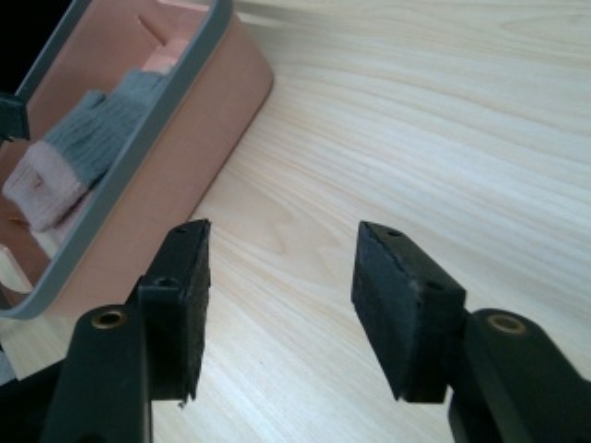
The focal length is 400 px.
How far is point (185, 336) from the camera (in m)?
0.073
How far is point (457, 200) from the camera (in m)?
0.219
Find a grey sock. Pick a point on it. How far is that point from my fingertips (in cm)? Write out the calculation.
Where the fingertips would meet: pixel (275, 245), depth: about 11.2 cm
Grey sock: pixel (85, 135), depth: about 30.9 cm
Ahead = object depth - fingertip depth = 30.9 - 11.2 = 19.7 cm
Right of the fingertips: about -13.0 cm
Down from the fingertips: about -7.3 cm
Distance = sqrt(ahead^2 + right^2 + down^2) = sqrt(19.7^2 + (-13.0)^2 + (-7.3)^2) = 24.7 cm
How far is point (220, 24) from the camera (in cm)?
24.8
